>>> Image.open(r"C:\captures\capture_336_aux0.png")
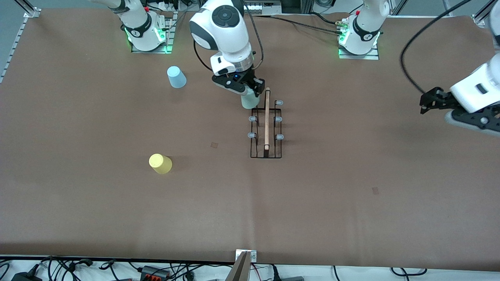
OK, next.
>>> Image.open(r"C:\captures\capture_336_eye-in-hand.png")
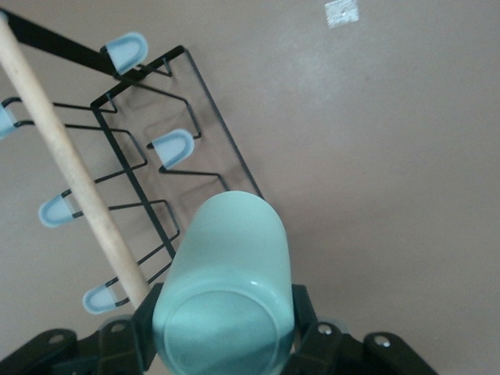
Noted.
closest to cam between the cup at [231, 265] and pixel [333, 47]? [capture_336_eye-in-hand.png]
cup at [231, 265]
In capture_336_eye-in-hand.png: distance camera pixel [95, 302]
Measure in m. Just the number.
0.242
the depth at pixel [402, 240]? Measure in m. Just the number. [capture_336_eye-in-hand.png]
0.321
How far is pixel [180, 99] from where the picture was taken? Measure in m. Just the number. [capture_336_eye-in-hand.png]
0.341
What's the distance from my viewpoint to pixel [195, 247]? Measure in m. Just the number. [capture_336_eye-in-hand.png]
0.139
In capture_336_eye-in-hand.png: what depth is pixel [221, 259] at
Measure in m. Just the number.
0.123
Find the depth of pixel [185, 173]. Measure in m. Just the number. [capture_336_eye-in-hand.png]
0.341
